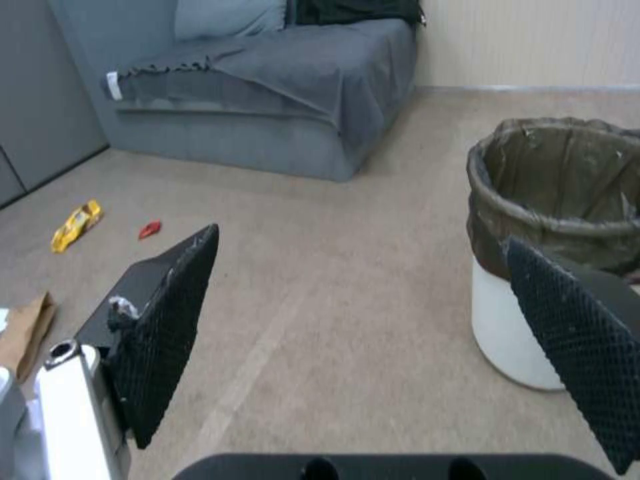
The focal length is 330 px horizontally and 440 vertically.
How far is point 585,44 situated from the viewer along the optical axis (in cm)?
124.1

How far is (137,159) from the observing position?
1575 millimetres

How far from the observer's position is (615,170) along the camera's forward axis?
0.498 m

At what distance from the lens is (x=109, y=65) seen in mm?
1509

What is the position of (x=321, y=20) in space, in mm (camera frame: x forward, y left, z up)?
(1363, 0, 708)

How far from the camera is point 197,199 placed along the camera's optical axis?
1182mm

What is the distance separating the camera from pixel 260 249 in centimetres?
90.9

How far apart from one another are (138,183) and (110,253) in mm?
417

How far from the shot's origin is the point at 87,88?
62.68 inches

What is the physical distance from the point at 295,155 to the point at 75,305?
0.720 m

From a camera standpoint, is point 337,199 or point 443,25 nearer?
point 337,199

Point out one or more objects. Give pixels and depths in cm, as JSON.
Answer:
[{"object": "bin", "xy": [513, 333], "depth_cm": 50.0}]

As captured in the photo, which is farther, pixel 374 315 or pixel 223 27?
pixel 223 27

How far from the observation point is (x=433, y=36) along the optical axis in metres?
1.463

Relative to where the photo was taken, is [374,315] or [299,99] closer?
[374,315]

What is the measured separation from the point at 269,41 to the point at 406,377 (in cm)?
109.2

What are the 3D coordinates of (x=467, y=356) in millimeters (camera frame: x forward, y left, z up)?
(589, -261, -148)

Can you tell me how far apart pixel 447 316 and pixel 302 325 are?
0.970 ft
